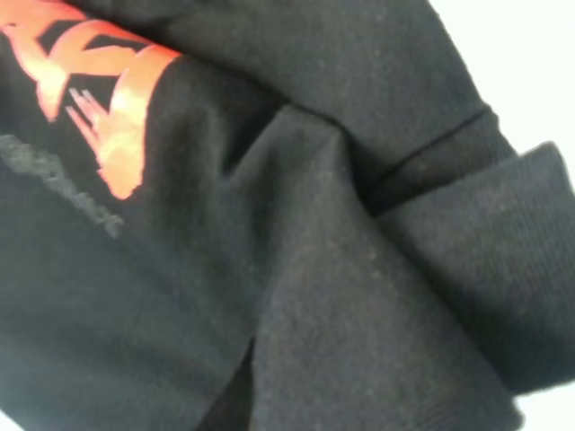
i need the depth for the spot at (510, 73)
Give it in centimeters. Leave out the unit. 15.9
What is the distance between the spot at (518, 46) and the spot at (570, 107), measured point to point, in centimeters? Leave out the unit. 2.4
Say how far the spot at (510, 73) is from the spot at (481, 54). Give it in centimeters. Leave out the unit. 1.0
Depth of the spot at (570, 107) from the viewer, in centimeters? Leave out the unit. 15.9
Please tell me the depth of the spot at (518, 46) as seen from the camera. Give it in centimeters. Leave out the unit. 15.6
